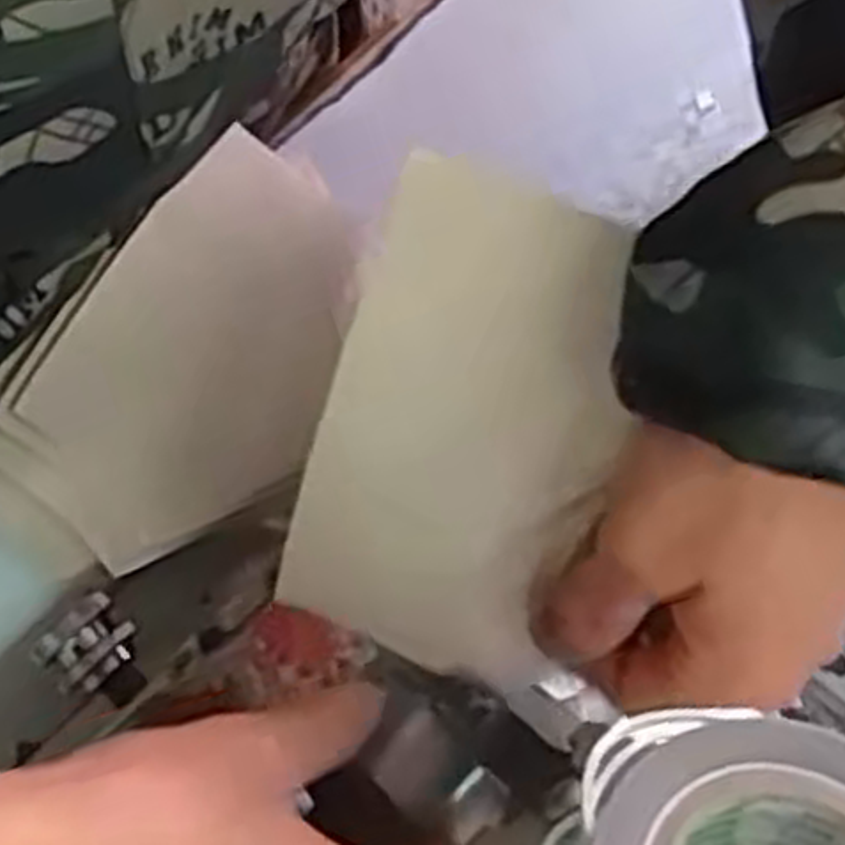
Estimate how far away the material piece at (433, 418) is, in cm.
36.4
